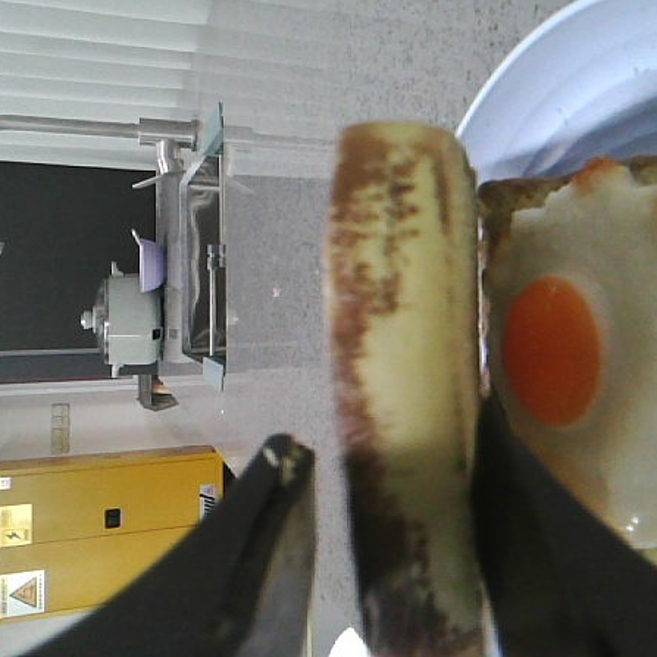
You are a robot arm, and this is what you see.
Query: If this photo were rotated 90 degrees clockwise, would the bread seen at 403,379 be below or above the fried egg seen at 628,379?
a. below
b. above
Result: b.
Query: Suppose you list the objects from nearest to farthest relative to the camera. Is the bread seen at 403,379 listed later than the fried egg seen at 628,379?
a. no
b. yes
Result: a.
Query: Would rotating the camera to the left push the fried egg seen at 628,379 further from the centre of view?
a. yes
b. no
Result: a.
